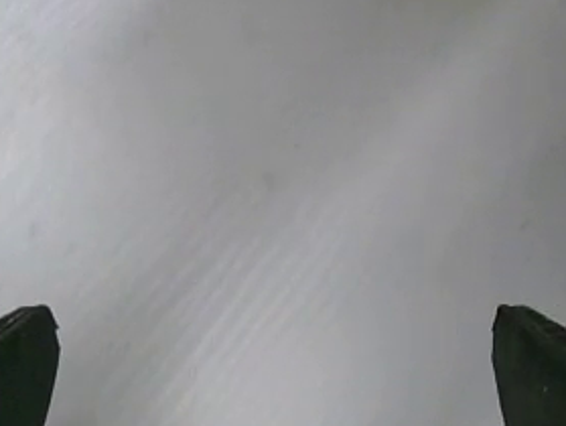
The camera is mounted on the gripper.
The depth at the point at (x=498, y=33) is 30.4 cm.
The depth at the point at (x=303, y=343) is 25.2 cm.
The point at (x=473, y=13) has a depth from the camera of 30.2 cm.
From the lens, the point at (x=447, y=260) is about 27.5 cm away.
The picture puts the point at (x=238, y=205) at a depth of 25.6 cm.
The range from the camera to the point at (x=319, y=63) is 27.7 cm.
